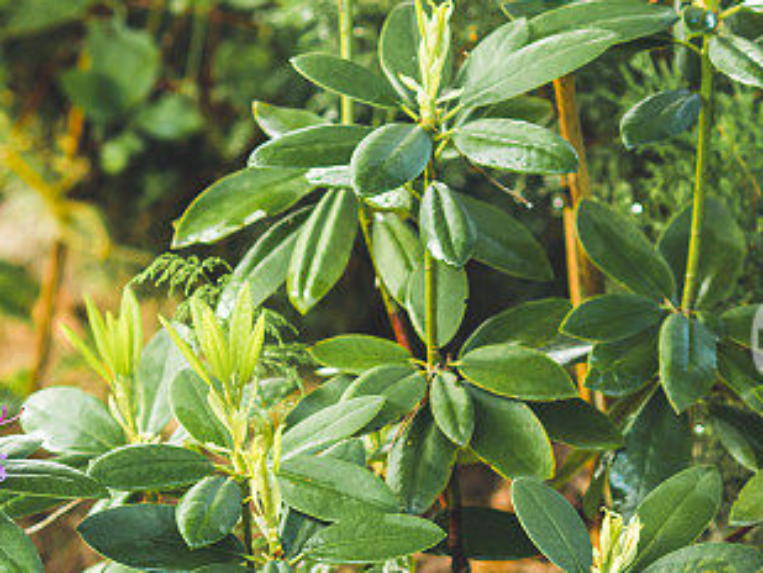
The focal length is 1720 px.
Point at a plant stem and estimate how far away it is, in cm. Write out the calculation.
Pixel: (700, 184)
Opposite edges: (685, 312), (707, 53)
Span in pixels = √((707 - 685)² + (312 - 53)²) = 260 px
True span ≈ 16.0 cm
Depth = focal length · true span / span in pixels = 1720 · 16.0 / 260 = 105.8 cm
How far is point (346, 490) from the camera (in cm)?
96.2
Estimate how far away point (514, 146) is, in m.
0.969
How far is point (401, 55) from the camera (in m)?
1.056
